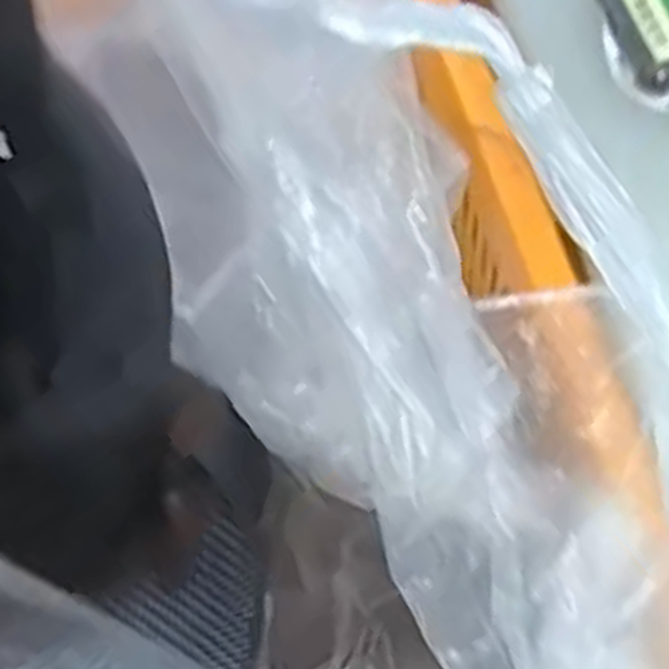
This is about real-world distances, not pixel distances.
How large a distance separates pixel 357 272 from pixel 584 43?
220 mm

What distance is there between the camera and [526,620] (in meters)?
0.288

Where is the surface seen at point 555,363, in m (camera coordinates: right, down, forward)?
(0.064, 0.009, 0.304)

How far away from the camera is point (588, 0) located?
1.639 ft

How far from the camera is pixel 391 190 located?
1.091ft

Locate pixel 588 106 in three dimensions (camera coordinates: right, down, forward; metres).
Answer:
(0.113, -0.098, 0.484)

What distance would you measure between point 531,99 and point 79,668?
19.5cm

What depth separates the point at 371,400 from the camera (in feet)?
1.102

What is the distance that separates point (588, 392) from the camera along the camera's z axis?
0.989ft

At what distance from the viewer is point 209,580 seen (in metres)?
0.425

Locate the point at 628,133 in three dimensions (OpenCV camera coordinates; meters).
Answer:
(0.129, -0.086, 0.475)

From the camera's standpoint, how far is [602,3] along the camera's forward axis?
1.617ft

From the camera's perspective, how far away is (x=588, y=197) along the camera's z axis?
0.289m

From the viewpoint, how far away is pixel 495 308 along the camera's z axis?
309mm
